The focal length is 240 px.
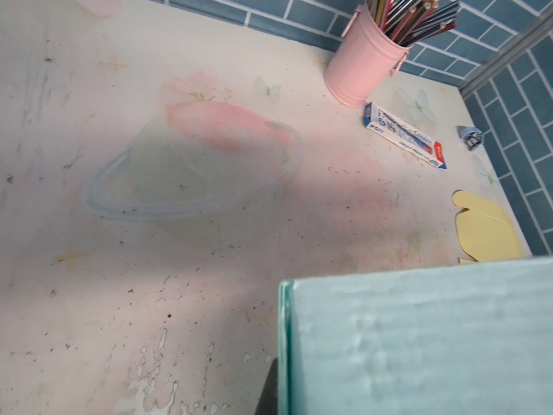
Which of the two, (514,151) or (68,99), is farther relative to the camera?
(514,151)

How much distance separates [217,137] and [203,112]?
0.038m

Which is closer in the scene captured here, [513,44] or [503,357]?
[503,357]

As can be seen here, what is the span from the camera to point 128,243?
251 millimetres

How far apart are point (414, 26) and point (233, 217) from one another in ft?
1.098

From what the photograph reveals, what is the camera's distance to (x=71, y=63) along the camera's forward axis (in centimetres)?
30.2

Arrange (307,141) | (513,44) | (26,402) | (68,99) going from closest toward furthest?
(26,402), (68,99), (307,141), (513,44)

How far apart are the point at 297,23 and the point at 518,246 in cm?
63.5

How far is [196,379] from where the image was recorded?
22.6 cm

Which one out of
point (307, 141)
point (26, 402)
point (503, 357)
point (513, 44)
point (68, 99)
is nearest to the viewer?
point (503, 357)

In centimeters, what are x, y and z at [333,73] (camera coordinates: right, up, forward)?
(10.1, 21.6, 43.9)

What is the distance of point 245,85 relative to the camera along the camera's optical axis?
38.5 cm

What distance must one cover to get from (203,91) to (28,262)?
0.846 feet

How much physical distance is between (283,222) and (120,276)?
7.19 inches

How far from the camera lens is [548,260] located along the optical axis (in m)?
0.067

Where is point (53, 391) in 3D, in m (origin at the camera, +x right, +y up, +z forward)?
(-0.175, -0.135, 0.193)

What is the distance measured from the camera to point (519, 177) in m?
0.604

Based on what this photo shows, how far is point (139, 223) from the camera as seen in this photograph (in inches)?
10.28

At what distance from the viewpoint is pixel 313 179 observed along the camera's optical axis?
0.366 meters

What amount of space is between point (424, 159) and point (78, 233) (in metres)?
0.555

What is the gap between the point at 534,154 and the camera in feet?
1.900

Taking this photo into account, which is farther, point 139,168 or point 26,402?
point 139,168

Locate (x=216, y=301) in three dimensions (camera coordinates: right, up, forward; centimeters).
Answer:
(-6.2, -9.3, 25.7)
